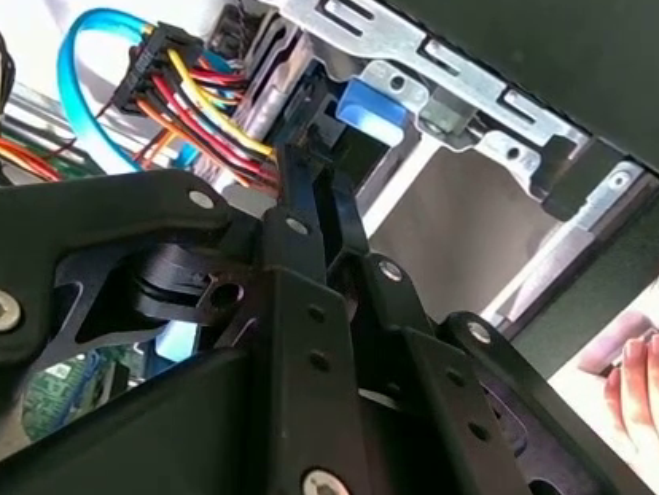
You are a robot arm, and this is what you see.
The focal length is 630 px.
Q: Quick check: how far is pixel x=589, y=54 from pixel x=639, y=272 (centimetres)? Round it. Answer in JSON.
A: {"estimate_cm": 6}
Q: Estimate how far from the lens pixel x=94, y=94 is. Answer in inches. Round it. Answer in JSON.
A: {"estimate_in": 12}
